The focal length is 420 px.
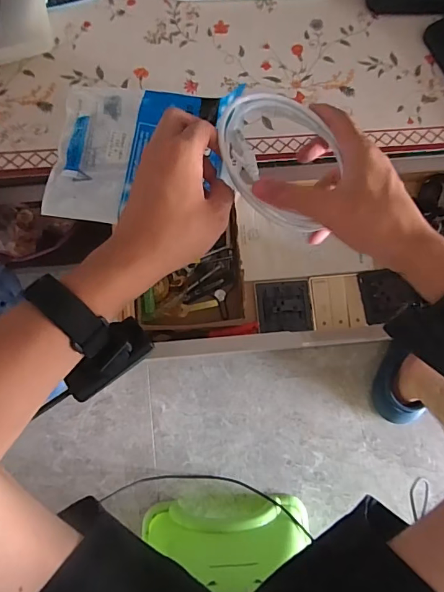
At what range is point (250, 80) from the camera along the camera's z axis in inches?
17.91

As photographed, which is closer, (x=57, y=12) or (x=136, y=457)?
(x=57, y=12)

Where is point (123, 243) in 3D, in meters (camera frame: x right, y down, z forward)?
(-0.071, -0.037, 0.304)

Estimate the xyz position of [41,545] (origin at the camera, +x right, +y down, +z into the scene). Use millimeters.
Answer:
(-144, 200, 335)

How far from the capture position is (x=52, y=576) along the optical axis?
331 mm

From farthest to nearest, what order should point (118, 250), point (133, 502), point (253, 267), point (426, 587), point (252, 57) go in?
point (133, 502) > point (253, 267) > point (252, 57) > point (426, 587) > point (118, 250)

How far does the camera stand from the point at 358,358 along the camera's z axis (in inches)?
32.50

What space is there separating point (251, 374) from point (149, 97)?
544 millimetres

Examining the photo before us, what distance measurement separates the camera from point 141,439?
80.0 cm

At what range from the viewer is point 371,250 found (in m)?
0.315

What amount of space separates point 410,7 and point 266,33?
16.5 centimetres

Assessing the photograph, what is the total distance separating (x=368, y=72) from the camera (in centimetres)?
46.0

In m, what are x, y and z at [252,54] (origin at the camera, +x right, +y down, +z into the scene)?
(0.034, -0.262, 0.459)

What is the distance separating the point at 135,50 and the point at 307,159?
0.736 feet

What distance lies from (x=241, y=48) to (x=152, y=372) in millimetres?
569

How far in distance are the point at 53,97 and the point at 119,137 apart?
92 mm

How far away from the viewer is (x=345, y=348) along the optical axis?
0.825 metres

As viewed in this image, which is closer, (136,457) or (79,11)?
(79,11)

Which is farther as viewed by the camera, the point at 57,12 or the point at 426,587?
the point at 57,12

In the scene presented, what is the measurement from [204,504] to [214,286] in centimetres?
42.7

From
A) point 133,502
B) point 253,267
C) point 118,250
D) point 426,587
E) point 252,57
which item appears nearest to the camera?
point 118,250

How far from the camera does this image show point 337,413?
81.5cm

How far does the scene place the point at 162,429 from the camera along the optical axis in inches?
31.69
